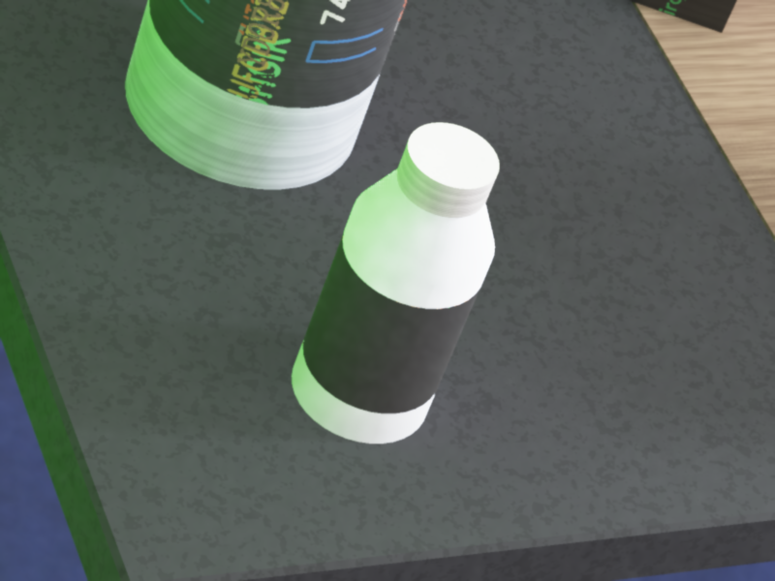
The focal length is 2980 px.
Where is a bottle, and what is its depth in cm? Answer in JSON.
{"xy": [400, 290], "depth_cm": 95.0}
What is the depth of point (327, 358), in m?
0.98
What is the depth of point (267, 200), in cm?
107.0
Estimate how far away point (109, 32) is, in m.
1.11
